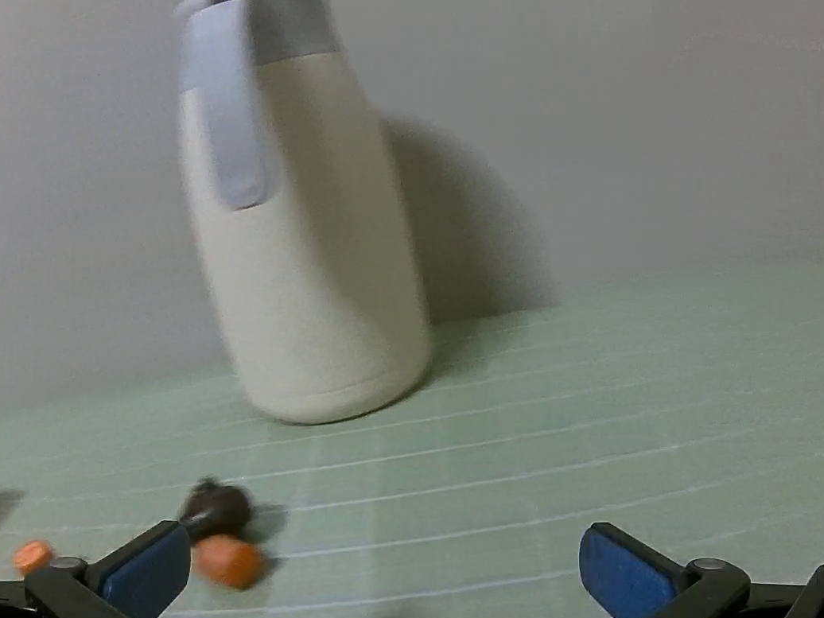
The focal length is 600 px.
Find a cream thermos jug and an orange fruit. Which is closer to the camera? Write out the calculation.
Cream thermos jug: at (297, 206), depth ≈ 29.4 cm
Orange fruit: at (230, 561), depth ≈ 23.6 cm
Comparison: 23.6 < 29.4
Answer: orange fruit
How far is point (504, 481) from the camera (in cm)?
27.5
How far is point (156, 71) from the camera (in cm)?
40.9
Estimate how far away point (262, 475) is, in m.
0.322
